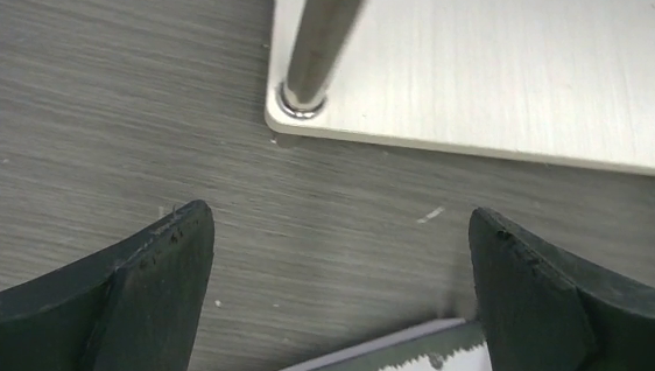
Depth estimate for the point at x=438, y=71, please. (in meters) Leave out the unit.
0.340
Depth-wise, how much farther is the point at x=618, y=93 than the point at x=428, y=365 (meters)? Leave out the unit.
0.061
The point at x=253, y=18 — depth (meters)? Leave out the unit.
0.378
